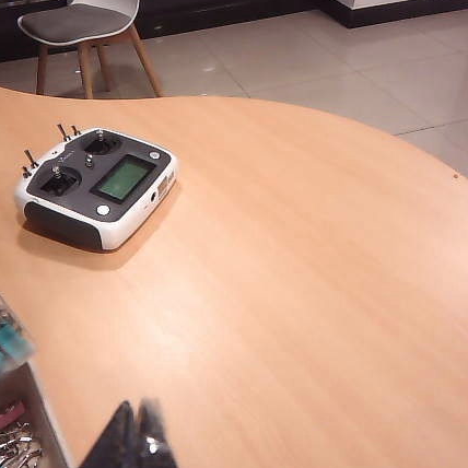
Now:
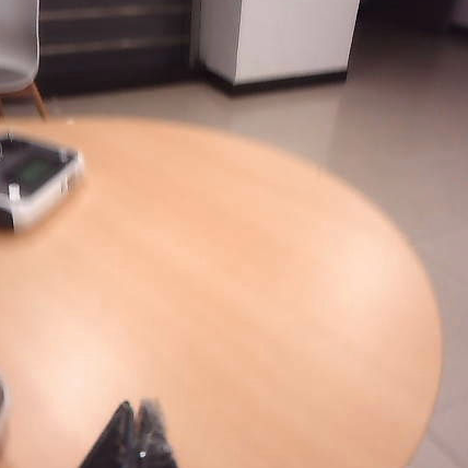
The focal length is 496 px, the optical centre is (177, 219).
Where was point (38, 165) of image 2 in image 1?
[129, 166]
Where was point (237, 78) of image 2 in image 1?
[356, 2]
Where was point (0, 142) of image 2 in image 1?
[90, 141]
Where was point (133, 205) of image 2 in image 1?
[228, 215]
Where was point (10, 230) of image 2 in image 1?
[98, 247]
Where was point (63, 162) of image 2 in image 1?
[154, 164]
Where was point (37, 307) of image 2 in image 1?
[121, 349]
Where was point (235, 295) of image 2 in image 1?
[339, 352]
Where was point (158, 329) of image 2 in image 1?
[247, 392]
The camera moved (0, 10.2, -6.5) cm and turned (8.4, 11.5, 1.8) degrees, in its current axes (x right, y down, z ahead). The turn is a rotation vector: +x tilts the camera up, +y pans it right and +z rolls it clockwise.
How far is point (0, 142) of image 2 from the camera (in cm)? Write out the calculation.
Match in image 1: (90, 141)
Lens distortion: small
Corrected for the turn = (90, 141) rotated by (-8.4, -11.5, -1.8) degrees = (-18, 217)
Disparity in y = 217 − 142 = 75 px
Pixels from centre = 217 − 219 = -2 px
Depth = (focal length × move down − pixels from centre × move ahead) ÷ disparity = (496 × 10.2 − (-2) × (-6.5)) ÷ 75 = (5059.2 − 13) ÷ 75 = 5046.2 ÷ 75 = 67.3 cm
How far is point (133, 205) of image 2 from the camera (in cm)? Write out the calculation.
Match in image 1: (228, 215)
Lens distortion: small
Corrected for the turn = (228, 215) rotated by (-8.4, -11.5, -1.8) degrees = (129, 288)
Disparity in y = 288 − 205 = 83 px
Pixels from centre = 288 − 219 = 69 px
Depth = (focal length × move down − pixels from centre × move ahead) ÷ disparity = (496 × 10.2 − 69 × (-6.5)) ÷ 83 = (5059.2 − (-448.5)) ÷ 83 = 5507.7 ÷ 83 = 66.4 cm
